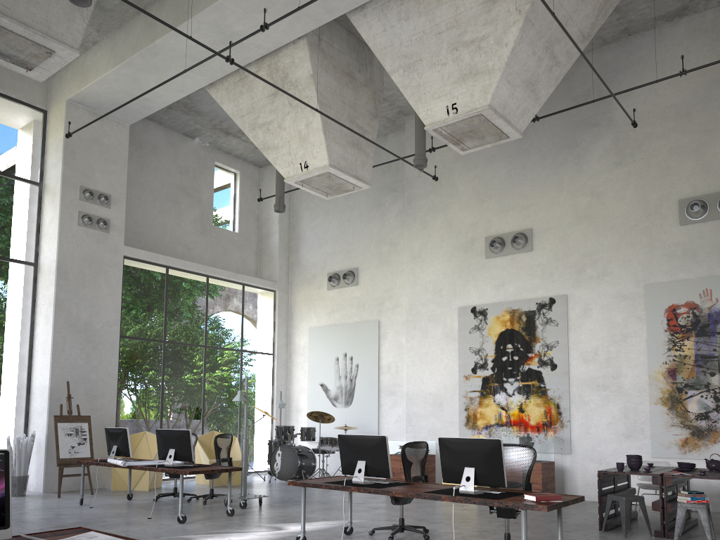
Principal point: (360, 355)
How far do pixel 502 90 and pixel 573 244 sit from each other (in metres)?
3.93

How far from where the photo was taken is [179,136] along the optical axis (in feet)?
51.0

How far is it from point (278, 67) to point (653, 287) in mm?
7644

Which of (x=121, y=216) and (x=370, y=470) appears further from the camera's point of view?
(x=121, y=216)

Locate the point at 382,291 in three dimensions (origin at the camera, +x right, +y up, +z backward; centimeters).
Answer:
(54, 158, -1516)

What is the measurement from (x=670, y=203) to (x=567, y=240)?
1.87 m

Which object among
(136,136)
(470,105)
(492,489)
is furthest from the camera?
(136,136)

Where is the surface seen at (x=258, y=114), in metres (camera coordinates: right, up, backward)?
(-1.88, 4.46, -11.42)

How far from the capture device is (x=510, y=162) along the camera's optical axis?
1279cm

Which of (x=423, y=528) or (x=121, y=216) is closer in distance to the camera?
(x=423, y=528)

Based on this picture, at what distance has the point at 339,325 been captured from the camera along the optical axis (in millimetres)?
15878

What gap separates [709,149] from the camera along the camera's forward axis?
10.5 m

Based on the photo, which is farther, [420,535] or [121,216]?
[121,216]

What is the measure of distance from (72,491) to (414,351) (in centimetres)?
758

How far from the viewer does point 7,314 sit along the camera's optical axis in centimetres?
2410

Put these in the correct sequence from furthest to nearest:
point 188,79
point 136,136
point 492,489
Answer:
point 136,136, point 188,79, point 492,489

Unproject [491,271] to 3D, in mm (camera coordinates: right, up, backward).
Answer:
(2743, 1766, -12850)

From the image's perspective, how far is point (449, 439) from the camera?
632cm

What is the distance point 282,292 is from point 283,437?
463cm

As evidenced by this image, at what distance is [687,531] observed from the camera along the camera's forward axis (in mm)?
8216

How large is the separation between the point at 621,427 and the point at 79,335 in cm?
1051

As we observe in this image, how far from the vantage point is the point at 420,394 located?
13.7 metres

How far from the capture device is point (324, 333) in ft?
53.1
